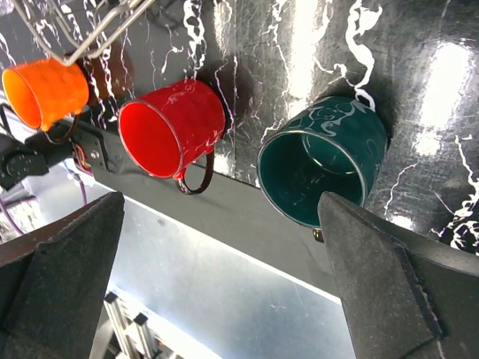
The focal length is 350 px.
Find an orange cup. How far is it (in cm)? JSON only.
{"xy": [44, 90], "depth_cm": 46.0}
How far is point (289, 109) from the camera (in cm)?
34.4
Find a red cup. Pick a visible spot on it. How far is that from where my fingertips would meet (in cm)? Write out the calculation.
Where the fingertips would meet: pixel (219, 197), depth ~ 14.9 cm
Red cup: pixel (172, 126), depth ~ 32.5 cm
Forward = object depth - fingertip depth = 32.5 - 14.9 = 17.6 cm
Right of the fingertips ~ -4.7 cm
Down from the fingertips ~ -4.4 cm
Total distance = sqrt(forward**2 + right**2 + down**2) = sqrt(17.6**2 + (-4.7)**2 + (-4.4)**2) = 18.7 cm
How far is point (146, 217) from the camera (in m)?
0.594
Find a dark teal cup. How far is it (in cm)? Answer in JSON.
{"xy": [328, 152], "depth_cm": 33.4}
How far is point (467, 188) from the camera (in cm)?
28.2
